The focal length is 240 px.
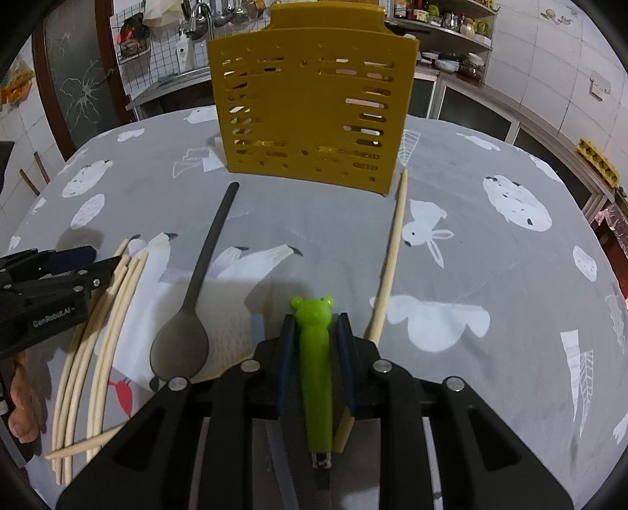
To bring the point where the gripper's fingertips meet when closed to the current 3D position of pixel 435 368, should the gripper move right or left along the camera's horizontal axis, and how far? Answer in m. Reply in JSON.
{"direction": "right", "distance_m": 0.064}

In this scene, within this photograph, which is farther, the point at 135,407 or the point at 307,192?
the point at 307,192

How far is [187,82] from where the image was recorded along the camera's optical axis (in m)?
0.628

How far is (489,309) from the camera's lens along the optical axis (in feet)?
0.417

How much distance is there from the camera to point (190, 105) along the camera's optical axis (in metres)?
0.767

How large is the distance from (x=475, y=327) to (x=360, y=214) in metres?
0.114

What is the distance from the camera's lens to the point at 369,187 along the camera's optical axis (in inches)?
7.58

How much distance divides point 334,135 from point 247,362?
0.160 meters

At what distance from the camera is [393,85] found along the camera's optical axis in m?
0.124

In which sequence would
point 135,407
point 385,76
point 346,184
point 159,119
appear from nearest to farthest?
point 135,407 < point 385,76 < point 346,184 < point 159,119

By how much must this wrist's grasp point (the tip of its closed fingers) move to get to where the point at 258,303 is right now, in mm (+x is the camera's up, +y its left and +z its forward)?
(10, 33, 3)

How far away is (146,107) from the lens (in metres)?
0.645

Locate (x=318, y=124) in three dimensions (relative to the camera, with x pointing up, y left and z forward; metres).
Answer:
(0.098, -0.003, 0.161)

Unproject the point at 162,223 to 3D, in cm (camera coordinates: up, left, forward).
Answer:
(2.8, 12.7, 17.2)

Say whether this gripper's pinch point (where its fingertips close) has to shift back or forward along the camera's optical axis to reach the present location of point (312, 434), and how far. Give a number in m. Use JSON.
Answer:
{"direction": "back", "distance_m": 0.042}

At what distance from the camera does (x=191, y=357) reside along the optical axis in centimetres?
10.9

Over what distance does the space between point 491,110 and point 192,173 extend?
1265 mm

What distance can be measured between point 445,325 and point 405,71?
0.161 metres

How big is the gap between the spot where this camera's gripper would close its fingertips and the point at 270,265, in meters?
0.046

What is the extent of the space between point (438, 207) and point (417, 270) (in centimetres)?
7.3

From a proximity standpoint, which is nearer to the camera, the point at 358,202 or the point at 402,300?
the point at 402,300

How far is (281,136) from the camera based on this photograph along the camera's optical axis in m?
0.175

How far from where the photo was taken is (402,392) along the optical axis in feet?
0.202

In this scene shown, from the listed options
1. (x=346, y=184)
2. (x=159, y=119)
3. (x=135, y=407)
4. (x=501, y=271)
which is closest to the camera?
(x=135, y=407)

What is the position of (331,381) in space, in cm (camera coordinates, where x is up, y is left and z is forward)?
(-6.0, -0.8, 10.7)

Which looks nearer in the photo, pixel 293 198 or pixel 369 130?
pixel 369 130

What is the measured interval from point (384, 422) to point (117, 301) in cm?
17.4
